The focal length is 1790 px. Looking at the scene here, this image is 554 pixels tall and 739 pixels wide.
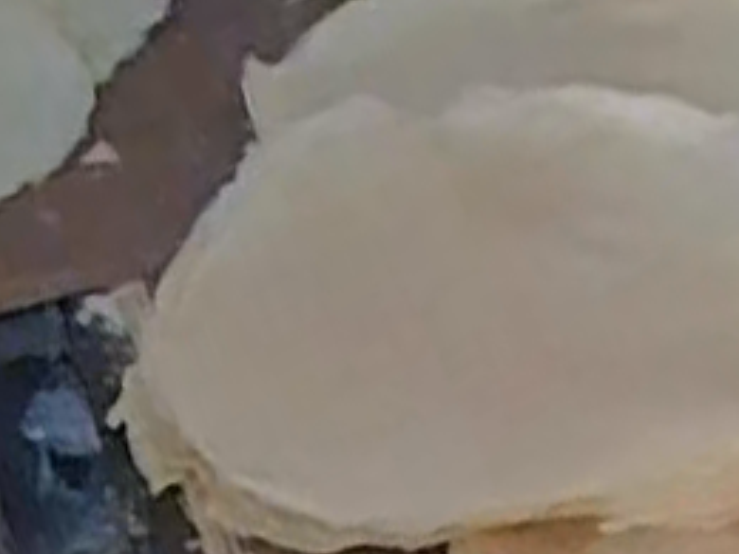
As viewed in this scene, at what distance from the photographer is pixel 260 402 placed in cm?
80.8

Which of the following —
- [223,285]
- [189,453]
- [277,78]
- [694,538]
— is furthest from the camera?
[277,78]

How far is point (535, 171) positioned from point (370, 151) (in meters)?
0.09

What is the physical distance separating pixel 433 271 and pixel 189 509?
0.17 m

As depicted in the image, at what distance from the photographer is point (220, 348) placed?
84.0cm

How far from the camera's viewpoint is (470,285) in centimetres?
85.1

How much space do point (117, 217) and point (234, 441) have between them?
0.627 ft

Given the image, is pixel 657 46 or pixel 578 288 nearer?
pixel 578 288

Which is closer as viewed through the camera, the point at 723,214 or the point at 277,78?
the point at 723,214

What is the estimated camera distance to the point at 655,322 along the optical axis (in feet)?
2.78

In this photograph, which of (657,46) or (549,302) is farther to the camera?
(657,46)

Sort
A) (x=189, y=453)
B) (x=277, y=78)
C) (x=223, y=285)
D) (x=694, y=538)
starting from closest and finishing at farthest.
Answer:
1. (x=694, y=538)
2. (x=189, y=453)
3. (x=223, y=285)
4. (x=277, y=78)

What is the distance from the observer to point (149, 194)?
37.97 inches

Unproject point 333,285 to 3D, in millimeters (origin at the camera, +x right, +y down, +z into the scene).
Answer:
(-17, 4, 846)

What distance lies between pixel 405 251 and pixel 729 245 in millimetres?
158

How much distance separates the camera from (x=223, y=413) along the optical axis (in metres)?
0.81

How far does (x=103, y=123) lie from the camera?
1.07 metres

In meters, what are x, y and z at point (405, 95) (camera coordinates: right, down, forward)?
(0.020, -0.101, 1.006)

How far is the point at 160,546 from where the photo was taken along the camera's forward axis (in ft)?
2.55

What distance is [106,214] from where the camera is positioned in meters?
0.93

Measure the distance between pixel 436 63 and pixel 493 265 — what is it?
19.7 cm

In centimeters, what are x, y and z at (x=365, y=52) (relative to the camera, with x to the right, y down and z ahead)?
(-0.3, -13.1, 105.0)

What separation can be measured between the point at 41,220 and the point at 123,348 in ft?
0.26
